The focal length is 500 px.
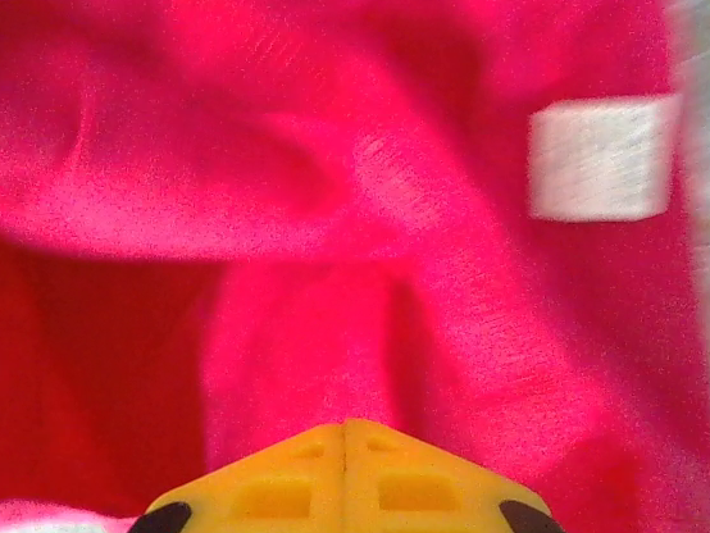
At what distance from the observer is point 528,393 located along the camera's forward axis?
15.5cm

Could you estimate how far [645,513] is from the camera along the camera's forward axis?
0.143 m

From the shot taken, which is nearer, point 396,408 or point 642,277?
point 642,277

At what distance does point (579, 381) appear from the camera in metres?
0.148

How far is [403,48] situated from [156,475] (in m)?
0.205

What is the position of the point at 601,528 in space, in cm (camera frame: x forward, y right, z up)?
(14.8, 7.2, -7.6)

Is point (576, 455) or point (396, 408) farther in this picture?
point (396, 408)

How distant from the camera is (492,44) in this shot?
151mm

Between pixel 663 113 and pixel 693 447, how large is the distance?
0.297 ft

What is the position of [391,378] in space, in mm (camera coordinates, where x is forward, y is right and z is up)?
(174, 13, -39)

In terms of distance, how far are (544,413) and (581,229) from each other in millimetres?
56

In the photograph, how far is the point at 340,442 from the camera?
3.22 inches

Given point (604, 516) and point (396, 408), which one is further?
point (396, 408)

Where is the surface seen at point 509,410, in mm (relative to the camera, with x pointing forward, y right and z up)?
(159, 48, -45)

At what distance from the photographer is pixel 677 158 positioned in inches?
5.35

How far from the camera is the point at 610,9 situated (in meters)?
0.139

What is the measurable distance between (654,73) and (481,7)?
0.172 feet

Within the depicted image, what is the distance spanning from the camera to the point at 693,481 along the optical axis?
13.8 centimetres

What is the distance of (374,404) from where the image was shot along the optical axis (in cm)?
17.6

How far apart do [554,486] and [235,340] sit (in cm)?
12.6

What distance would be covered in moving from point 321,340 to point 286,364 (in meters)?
0.020
